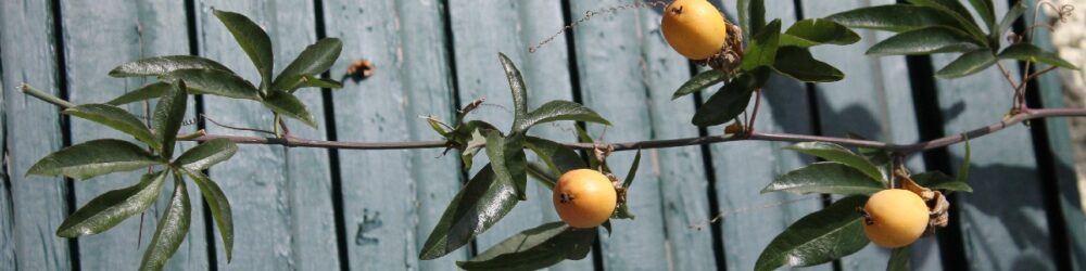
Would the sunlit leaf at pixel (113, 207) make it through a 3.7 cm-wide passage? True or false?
true
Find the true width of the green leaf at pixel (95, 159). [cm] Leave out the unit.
2.3
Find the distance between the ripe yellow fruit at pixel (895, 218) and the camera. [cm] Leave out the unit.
125.9
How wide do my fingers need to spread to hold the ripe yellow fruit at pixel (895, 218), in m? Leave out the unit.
0.040
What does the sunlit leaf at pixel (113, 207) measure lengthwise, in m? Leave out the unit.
0.083
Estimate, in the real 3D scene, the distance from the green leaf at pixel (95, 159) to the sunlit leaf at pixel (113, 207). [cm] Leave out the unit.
3.7
